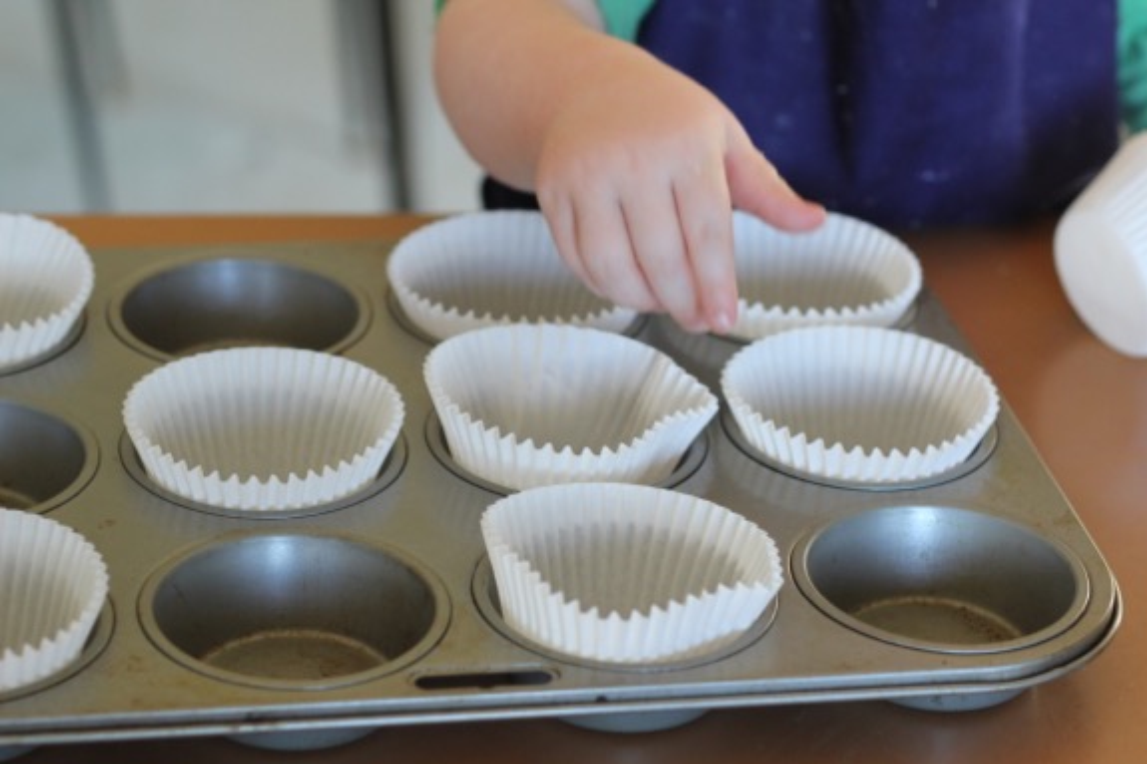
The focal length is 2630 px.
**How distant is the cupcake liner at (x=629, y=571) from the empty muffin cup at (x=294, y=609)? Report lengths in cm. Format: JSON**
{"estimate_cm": 8.1}

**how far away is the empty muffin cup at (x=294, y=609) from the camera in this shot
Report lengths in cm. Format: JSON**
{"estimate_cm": 62.2}

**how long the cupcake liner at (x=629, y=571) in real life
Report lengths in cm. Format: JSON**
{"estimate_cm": 6.9}

